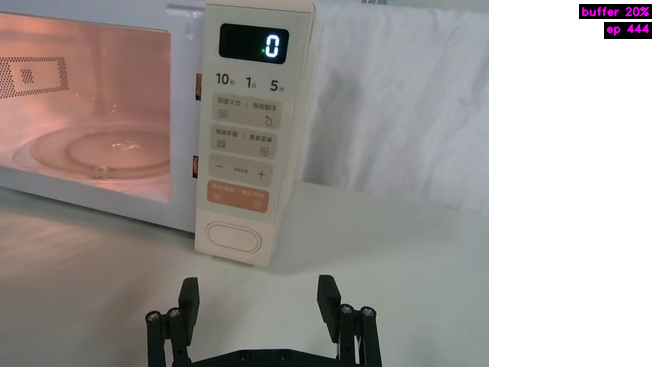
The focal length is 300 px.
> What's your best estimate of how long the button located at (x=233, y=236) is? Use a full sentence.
In the real world, the longest dimension of the button located at (x=233, y=236) is about 2.3 inches.
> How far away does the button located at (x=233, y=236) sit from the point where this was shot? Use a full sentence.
The photo places the button located at (x=233, y=236) at a depth of 11.9 inches.
